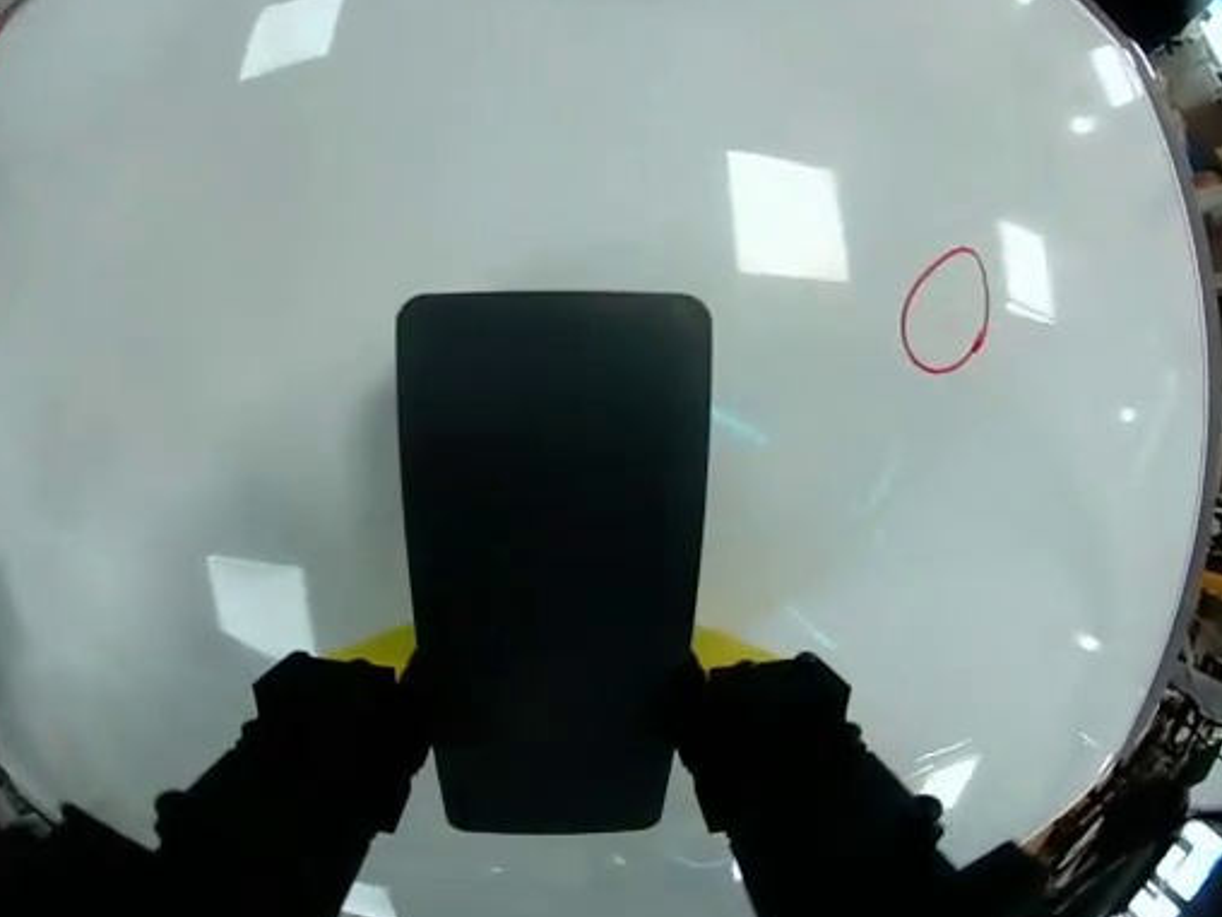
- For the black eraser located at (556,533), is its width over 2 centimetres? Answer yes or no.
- yes
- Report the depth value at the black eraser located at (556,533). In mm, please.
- It's 80 millimetres away.
